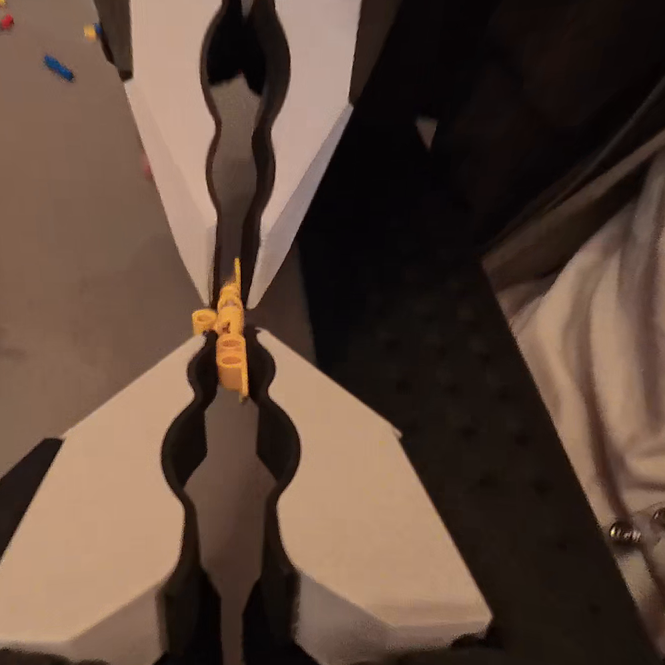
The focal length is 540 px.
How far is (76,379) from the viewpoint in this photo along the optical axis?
19.2cm

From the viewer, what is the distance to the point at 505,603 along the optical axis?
70mm

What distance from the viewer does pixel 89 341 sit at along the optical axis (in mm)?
205

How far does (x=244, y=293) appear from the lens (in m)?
0.16

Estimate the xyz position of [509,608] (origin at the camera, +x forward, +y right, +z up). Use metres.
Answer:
(0.069, 0.021, -0.035)

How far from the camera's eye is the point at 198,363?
11.4 cm

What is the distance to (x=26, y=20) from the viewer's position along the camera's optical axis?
14.69 inches

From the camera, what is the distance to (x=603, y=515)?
0.756ft

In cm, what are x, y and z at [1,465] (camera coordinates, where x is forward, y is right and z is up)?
(15.8, -11.1, -4.5)

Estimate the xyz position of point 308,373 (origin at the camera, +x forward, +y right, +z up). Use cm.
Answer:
(11.4, -0.6, -1.0)

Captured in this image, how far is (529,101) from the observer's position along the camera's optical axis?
0.928 ft

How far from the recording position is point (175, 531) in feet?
0.23
